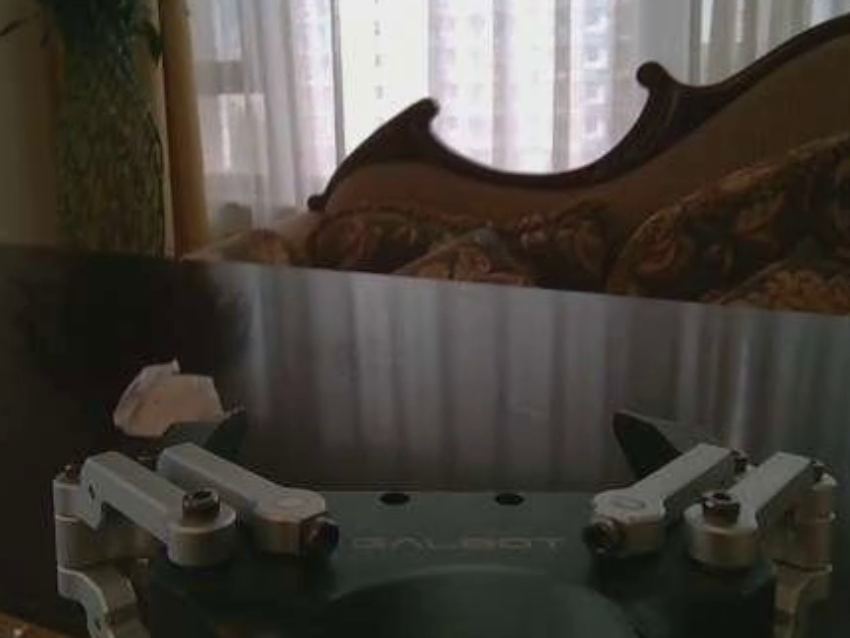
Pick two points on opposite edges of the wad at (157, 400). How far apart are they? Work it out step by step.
Physical span ≈ 5.7 cm
Opposite edges: (114, 413), (215, 384)
Apparent span = √((215 - 114)² + (413 - 384)²) = 105 px
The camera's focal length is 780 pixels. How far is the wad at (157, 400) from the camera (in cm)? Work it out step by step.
Depth = focal length · physical span / apparent span = 780 · 5.7 / 105 = 42.3 cm
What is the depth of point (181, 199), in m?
2.91
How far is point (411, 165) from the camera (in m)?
1.98
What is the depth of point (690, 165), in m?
1.70
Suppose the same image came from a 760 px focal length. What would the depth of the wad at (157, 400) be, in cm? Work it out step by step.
Depth = focal length · physical span / apparent span = 760 · 5.7 / 105 = 41.3 cm
